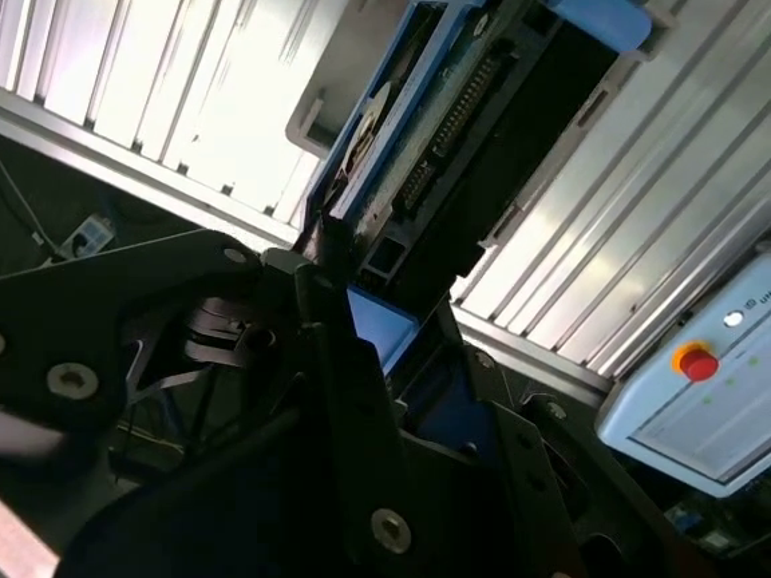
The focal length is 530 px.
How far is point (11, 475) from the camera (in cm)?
6.4
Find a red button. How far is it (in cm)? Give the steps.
Pixel: (698, 364)
Edges: (687, 352), (710, 376)
Span in pixels = √((710 - 687)² + (376 - 352)²) = 33 px
True span ≈ 2.9 cm
Distance = focal length · true span / span in pixels = 530 · 2.9 / 33 = 46.6 cm
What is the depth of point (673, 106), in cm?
42.4
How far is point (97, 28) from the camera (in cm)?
39.3
